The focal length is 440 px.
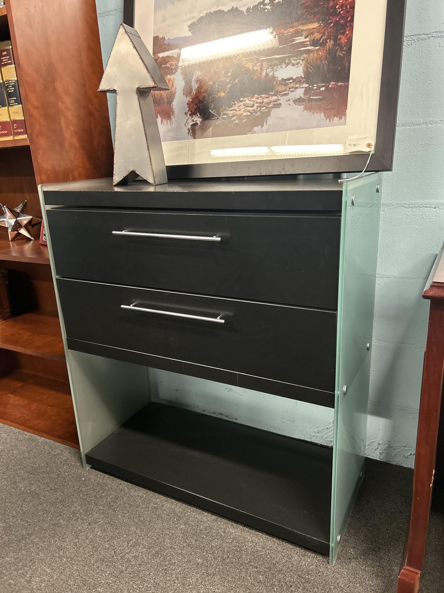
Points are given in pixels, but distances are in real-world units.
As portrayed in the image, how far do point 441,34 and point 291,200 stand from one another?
62 cm

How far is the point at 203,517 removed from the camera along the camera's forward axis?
4.14ft

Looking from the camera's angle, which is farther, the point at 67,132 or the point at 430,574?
the point at 67,132

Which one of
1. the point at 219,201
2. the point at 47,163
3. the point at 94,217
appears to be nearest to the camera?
the point at 219,201

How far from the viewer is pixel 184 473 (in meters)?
1.36

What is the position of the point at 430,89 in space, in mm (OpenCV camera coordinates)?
(526, -522, 1098)

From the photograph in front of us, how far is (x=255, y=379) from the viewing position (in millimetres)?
1035

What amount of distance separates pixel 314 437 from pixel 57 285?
3.24 feet

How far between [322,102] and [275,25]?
0.83 ft

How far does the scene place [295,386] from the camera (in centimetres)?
99

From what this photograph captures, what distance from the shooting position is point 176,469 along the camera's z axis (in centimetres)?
138

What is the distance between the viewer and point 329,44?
1115 millimetres

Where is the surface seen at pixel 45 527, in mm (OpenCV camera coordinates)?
(-509, 662, 1252)

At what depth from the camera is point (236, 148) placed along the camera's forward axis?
1283 mm

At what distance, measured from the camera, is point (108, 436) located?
5.10ft

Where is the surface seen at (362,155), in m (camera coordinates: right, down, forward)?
(0.37, -0.37, 1.13)

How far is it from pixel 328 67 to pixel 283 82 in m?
0.13

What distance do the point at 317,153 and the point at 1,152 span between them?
133 cm

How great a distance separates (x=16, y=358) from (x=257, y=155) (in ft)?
5.19

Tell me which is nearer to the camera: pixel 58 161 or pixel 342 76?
pixel 342 76

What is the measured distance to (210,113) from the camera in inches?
51.8

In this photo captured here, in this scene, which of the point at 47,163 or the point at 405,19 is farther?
the point at 47,163

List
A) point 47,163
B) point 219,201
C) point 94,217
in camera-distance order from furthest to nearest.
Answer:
point 47,163 > point 94,217 > point 219,201
